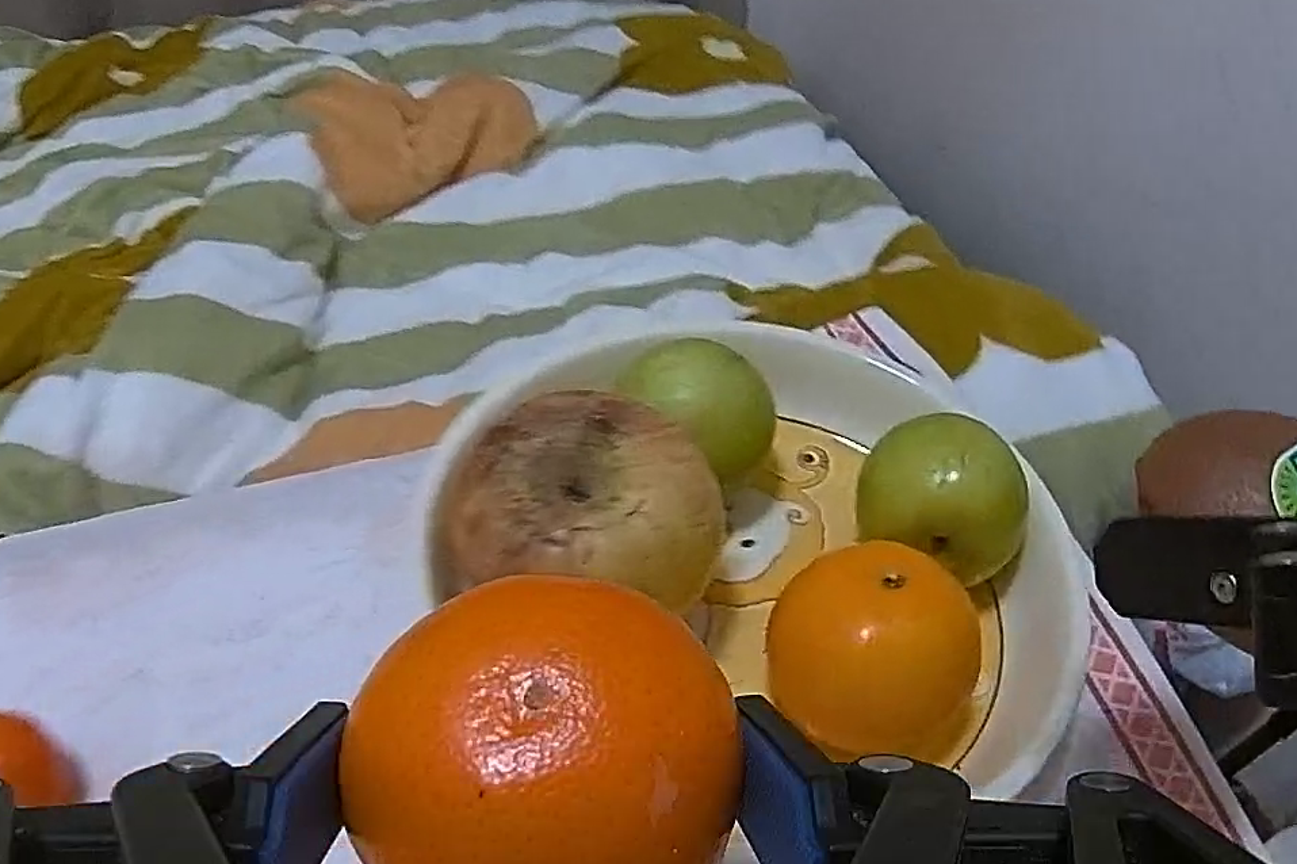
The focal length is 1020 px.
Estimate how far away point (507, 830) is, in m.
0.117
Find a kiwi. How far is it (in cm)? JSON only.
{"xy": [1251, 470], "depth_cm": 14.9}
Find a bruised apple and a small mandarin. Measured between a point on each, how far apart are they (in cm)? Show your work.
Bruised apple: pixel (580, 509), depth ~ 25.3 cm
Small mandarin: pixel (4, 753), depth ~ 23.3 cm
Offset across the image ~ 16.4 cm
Depth offset = 25.3 - 23.3 = 2.0 cm
Distance = sqrt(offset across the image**2 + depth offset**2) = sqrt(16.4**2 + 2.0**2) = 16.5 cm
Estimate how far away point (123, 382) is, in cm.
57.8
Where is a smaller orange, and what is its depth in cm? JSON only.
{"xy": [872, 645], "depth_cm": 24.1}
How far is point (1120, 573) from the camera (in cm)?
16.0
